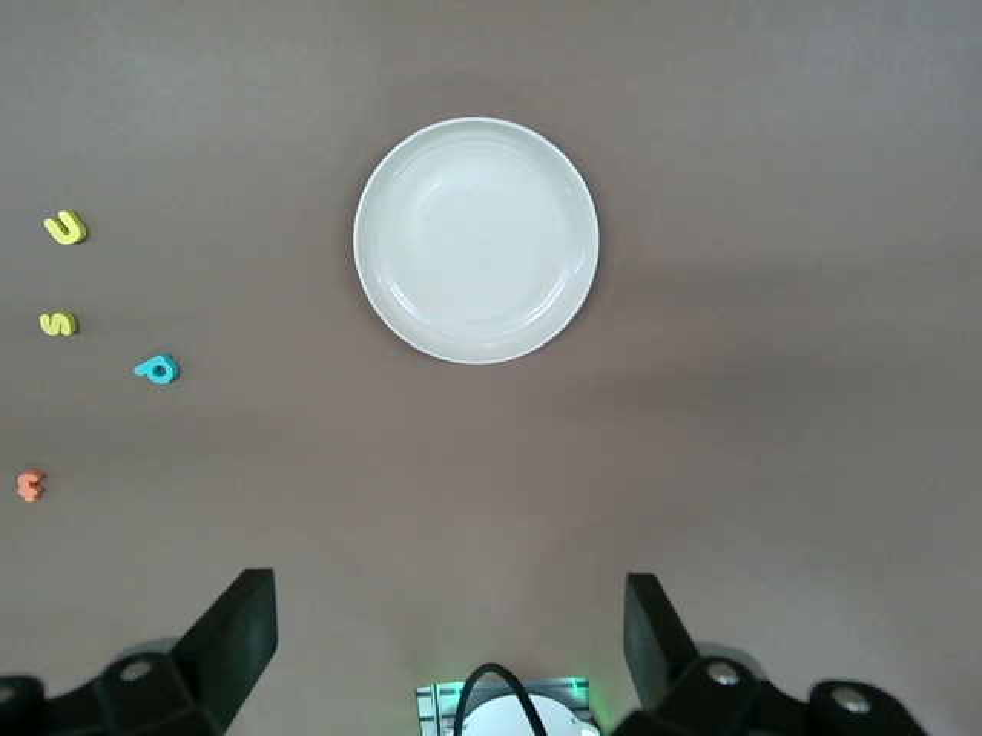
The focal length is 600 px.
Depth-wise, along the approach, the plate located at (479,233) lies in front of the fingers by 14 in.
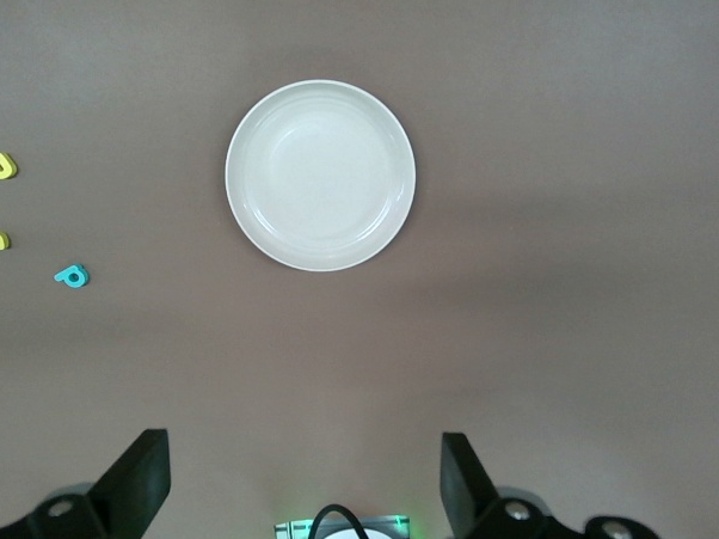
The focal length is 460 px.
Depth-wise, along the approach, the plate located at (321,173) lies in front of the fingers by 14 in.
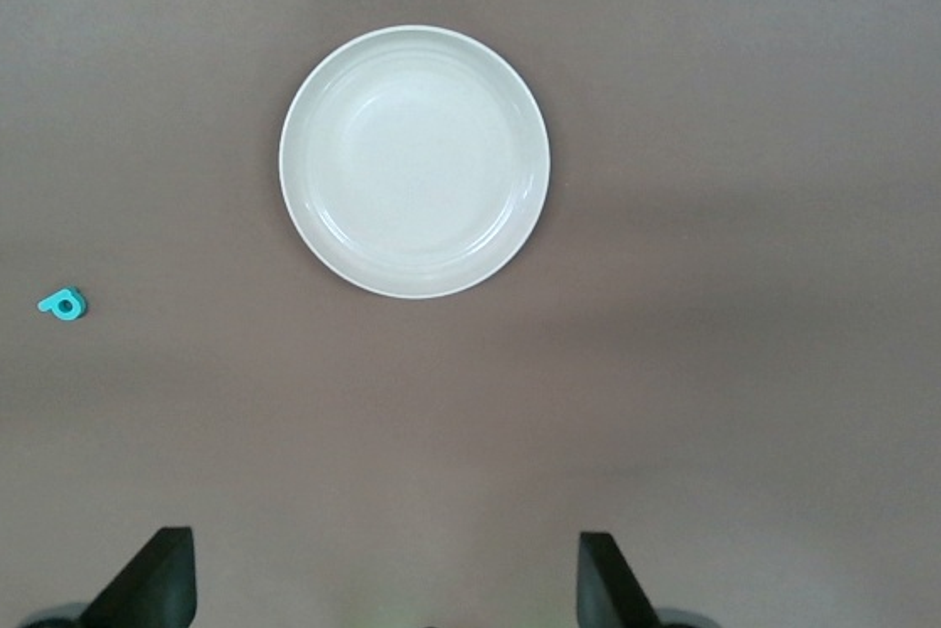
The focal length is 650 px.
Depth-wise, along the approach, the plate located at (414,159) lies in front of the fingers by 14 in.
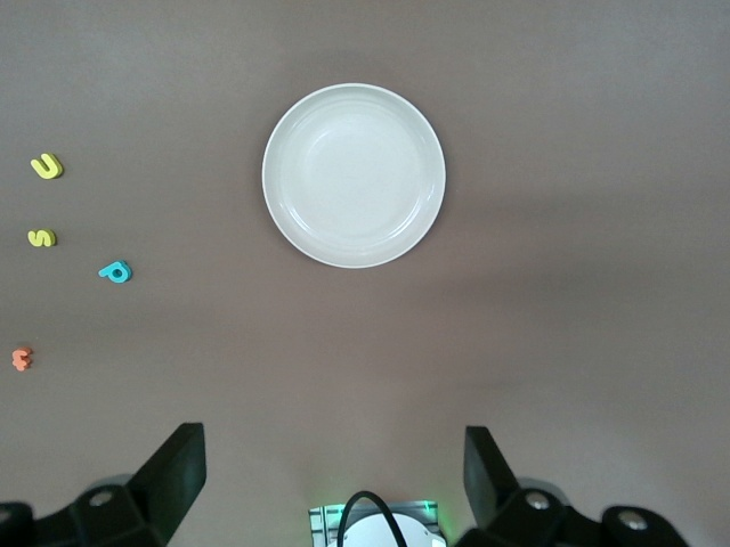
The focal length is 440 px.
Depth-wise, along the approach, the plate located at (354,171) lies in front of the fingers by 14 in.
